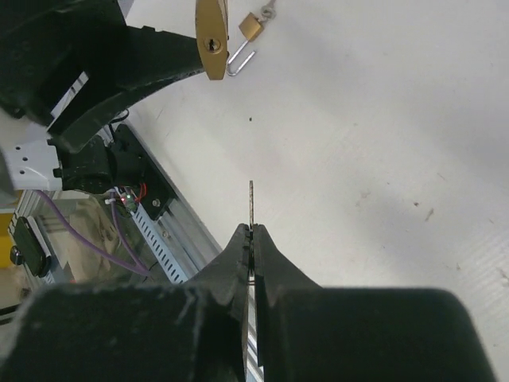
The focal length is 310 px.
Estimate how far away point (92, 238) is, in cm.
95.1
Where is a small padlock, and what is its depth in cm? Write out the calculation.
Pixel: (250, 27)
Opposite edges: (243, 20), (259, 35)
Size in pixels = √((259 − 243)² + (35 − 20)²) = 22 px
Physical size ≈ 3.1 cm
Distance = focal length × physical size / size in pixels = 310 × 3.1 / 22 = 43.7 cm
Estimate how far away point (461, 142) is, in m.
0.301
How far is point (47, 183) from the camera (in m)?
0.419
